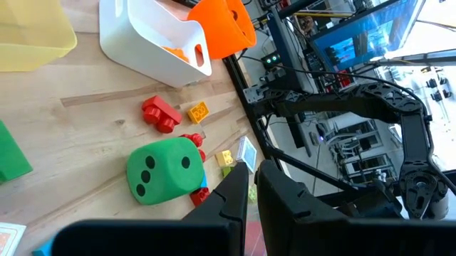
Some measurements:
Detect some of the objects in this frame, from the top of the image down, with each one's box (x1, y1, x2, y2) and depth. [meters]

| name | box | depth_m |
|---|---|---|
| yellow plastic container | [0, 0, 77, 72] | 0.269 |
| orange plastic cup | [187, 0, 256, 59] | 0.549 |
| computer monitor | [311, 0, 425, 72] | 1.039 |
| white plastic bin | [99, 0, 212, 87] | 0.321 |
| red toy brick | [142, 96, 182, 133] | 0.378 |
| yellow toy brick | [187, 102, 209, 124] | 0.487 |
| green block | [0, 121, 33, 183] | 0.200 |
| red toy brick | [180, 133, 203, 147] | 0.431 |
| green block | [127, 137, 204, 205] | 0.291 |
| yellow toy brick | [215, 150, 234, 167] | 0.528 |

